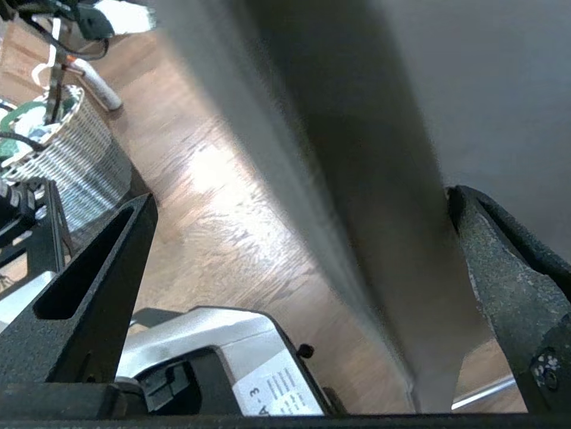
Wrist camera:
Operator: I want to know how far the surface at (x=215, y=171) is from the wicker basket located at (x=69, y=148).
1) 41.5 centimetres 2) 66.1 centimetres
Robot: 1)
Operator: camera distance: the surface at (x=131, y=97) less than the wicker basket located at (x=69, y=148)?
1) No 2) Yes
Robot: 1)
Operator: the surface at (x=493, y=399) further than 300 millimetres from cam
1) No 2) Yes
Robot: 2)
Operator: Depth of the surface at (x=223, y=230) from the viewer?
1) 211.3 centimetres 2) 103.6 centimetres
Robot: 2)
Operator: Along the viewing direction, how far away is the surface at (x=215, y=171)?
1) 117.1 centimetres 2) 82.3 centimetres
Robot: 1)
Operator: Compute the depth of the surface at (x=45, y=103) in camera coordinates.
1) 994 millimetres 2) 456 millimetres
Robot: 1)
